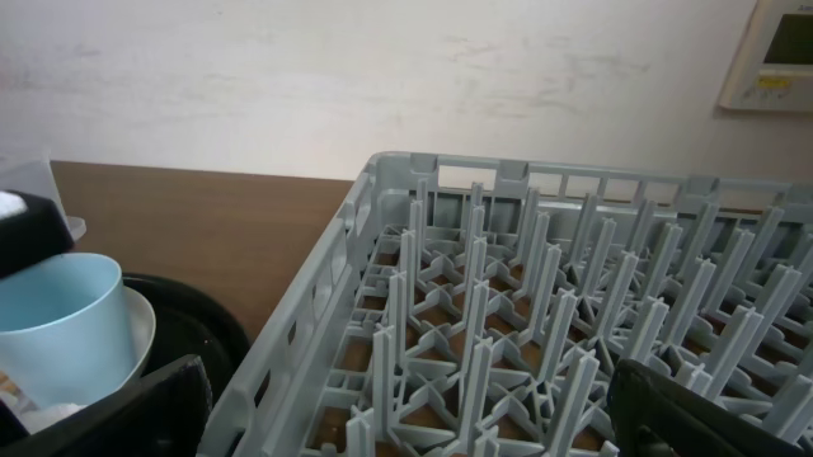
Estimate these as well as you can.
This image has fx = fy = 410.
What distance along the pointing axis separates the jaws from the blue cup (metres)? Return JSON. -> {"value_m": 0.093}
My fingers vs the blue cup: how far apart, left to right (metres)? Return JSON. Count right as positive. -> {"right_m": -0.173}
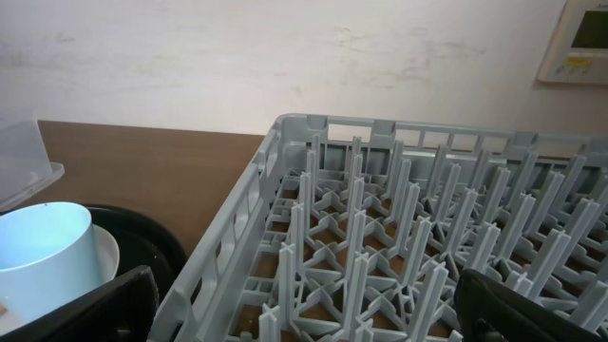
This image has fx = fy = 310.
What distance along the pointing axis separates the jaws from the pale round plate at x=108, y=253 (metres)? Return JSON. -> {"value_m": 0.171}
My fingers vs the pale round plate at x=108, y=253: how far apart, left to right (metres)? Return JSON. Use signs: + is right. -> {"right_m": -0.194}
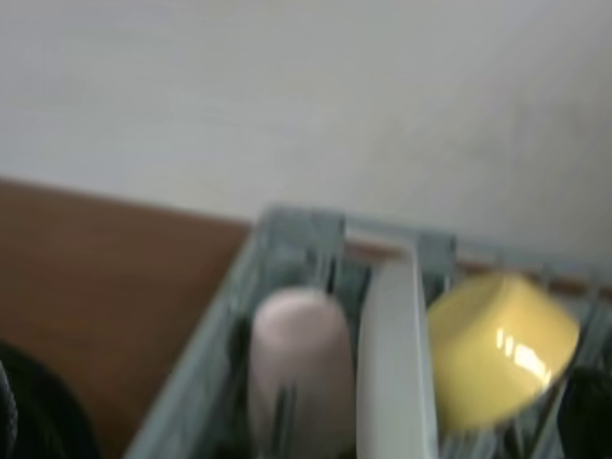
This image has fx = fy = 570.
What distance along the pointing axis separates the jaws from the yellow bowl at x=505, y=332 (metres)? Return JSON. -> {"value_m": 0.197}
My fingers vs the yellow bowl: how far apart, left to right (metres)? Return JSON. Positive means right. -> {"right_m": 0.133}
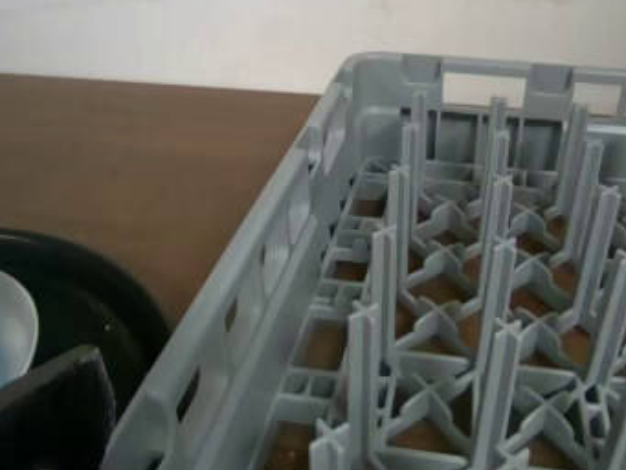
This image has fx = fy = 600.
What distance along the pointing axis separates the jaws from the pale round plate at x=11, y=298 (metres)? Return JSON. -> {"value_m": 0.182}
My fingers vs the pale round plate at x=11, y=298: how far apart, left to right (metres)? Return JSON. Use signs: + is right. -> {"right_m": -0.203}
